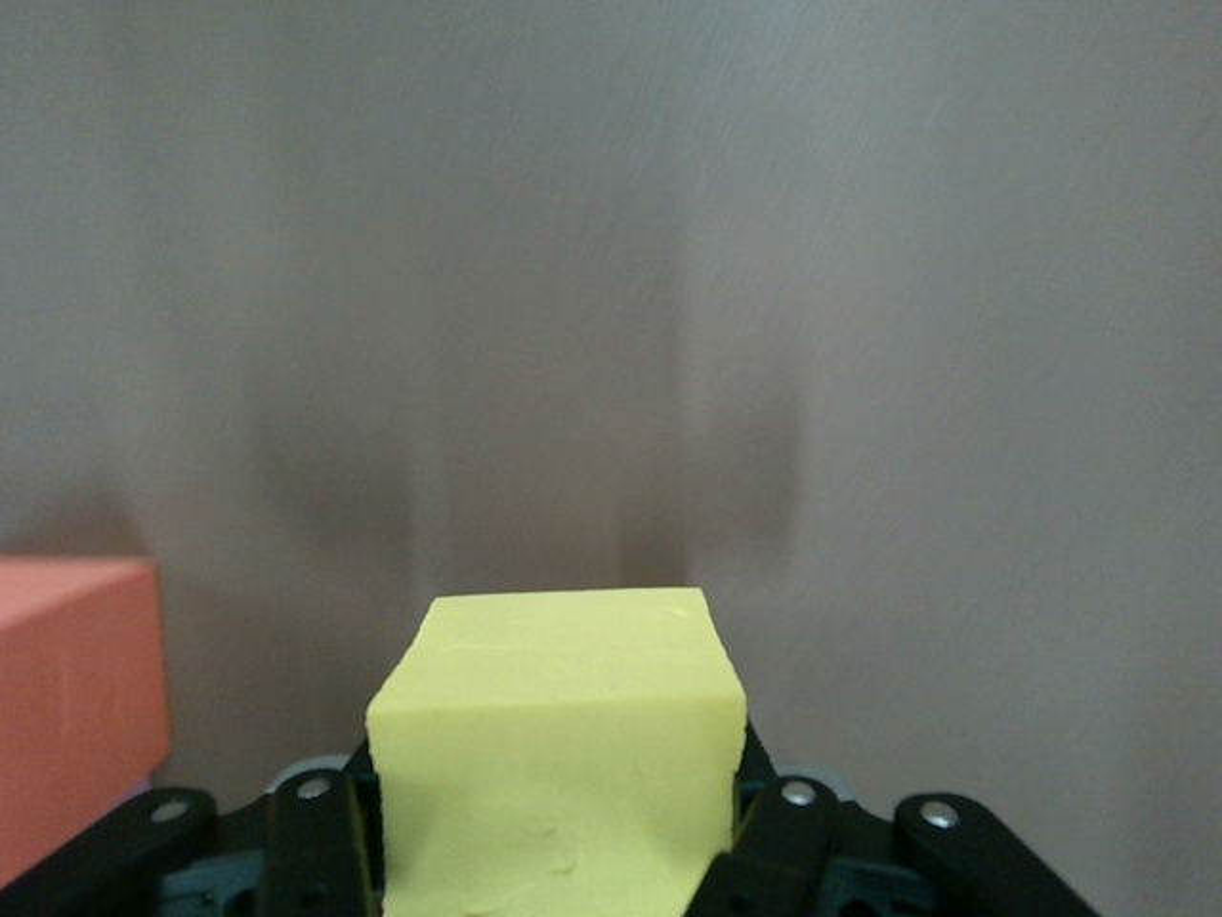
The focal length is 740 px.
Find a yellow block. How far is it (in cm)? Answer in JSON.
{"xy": [558, 730], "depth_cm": 12.3}
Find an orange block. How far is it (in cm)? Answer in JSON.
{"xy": [83, 663], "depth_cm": 18.2}
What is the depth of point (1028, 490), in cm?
19.2
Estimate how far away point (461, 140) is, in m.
0.189
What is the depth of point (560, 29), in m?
0.184
